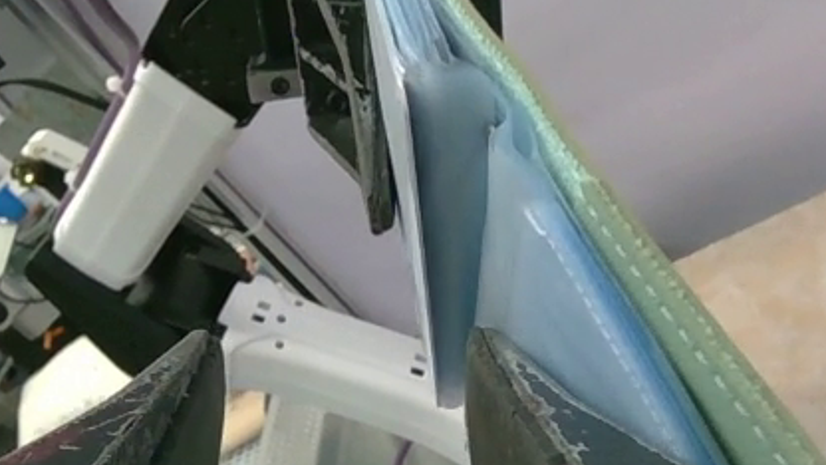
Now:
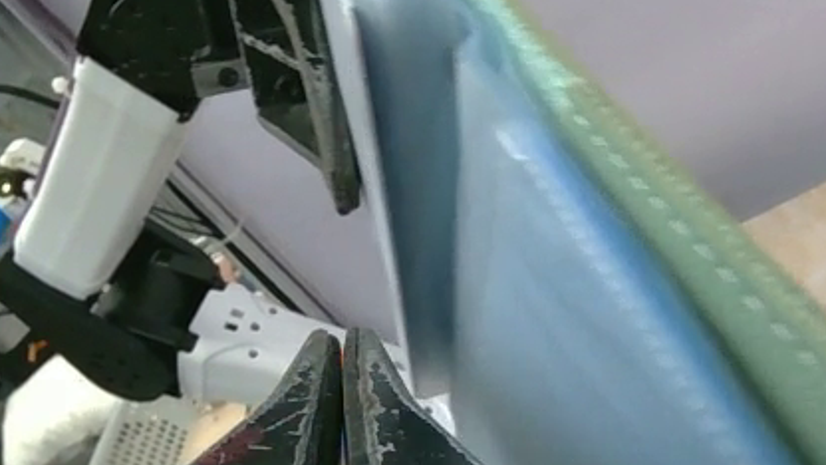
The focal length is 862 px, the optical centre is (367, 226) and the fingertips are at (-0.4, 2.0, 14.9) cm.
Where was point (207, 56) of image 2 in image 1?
[262, 64]
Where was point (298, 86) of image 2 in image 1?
[346, 105]
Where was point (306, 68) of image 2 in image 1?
[354, 96]
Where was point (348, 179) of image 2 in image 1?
[383, 205]
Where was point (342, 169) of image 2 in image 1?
[379, 196]
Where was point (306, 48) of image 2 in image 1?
[356, 78]
